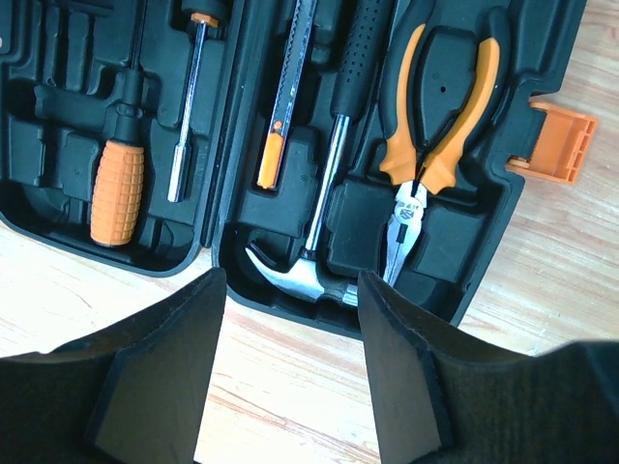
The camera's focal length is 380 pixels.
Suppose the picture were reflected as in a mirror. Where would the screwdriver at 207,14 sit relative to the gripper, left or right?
right
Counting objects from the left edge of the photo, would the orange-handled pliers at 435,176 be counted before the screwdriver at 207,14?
no
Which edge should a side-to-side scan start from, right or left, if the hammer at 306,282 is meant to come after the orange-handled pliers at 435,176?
right
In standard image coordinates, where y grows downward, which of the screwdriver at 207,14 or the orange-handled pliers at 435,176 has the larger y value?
the orange-handled pliers
